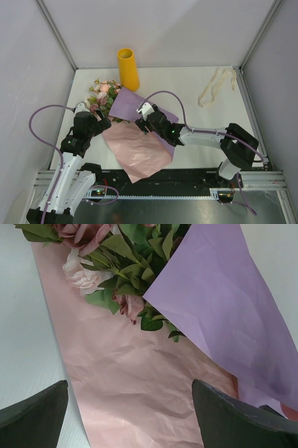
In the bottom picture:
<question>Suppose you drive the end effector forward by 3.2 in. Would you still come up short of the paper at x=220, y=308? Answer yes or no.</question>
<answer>yes</answer>
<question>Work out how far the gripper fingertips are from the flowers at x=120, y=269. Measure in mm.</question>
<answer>About 122 mm from the flowers at x=120, y=269.</answer>
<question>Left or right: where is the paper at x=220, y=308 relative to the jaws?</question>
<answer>Going by the photo, right.</answer>
